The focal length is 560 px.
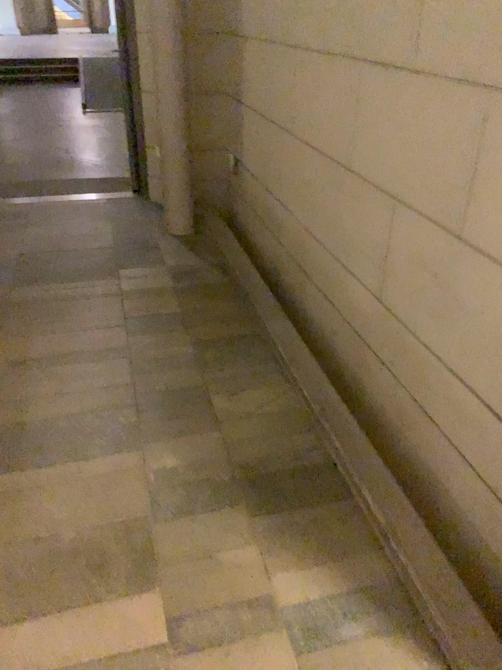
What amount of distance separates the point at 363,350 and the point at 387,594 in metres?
1.04

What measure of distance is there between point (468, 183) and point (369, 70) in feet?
2.40

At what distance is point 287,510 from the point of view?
5.95 feet

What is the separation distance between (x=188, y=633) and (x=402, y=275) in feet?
4.26

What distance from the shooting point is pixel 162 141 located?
4.04 metres

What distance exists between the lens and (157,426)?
216cm

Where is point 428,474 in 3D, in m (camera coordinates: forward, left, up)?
(1.92, -0.62, -0.50)

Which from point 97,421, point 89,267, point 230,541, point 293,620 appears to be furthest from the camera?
point 89,267

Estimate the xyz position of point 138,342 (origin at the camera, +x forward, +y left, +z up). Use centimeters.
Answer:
(269, 54, -7)

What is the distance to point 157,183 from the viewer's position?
14.5 feet

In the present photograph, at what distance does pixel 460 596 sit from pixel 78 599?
1.03 meters

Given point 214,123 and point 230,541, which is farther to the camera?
point 214,123

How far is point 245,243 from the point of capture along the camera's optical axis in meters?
3.99

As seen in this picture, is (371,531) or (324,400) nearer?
(371,531)

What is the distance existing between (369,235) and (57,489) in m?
1.46

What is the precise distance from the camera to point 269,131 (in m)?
3.24

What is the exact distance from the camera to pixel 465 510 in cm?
173

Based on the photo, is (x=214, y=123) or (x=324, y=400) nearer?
(x=324, y=400)

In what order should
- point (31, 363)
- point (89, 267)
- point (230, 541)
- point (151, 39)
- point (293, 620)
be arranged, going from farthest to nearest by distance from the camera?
point (151, 39)
point (89, 267)
point (31, 363)
point (230, 541)
point (293, 620)

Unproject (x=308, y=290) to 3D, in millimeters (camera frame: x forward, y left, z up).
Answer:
(2908, -306, 194)

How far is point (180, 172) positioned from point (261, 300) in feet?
4.43

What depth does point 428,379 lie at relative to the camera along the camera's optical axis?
6.08 ft

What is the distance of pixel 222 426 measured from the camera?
2.17 m
